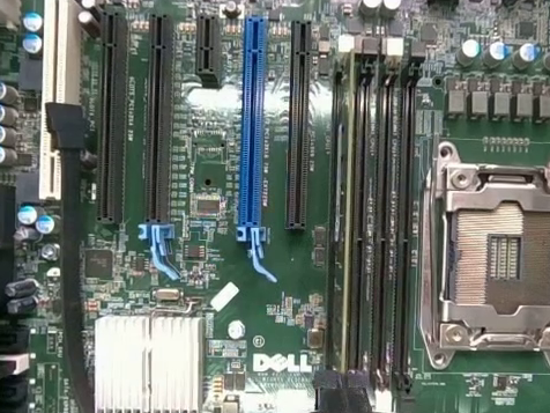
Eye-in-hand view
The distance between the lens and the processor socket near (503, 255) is 19.8 cm.
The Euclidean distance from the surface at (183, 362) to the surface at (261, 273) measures 5.1 cm.
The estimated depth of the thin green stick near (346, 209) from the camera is 20.1 cm.
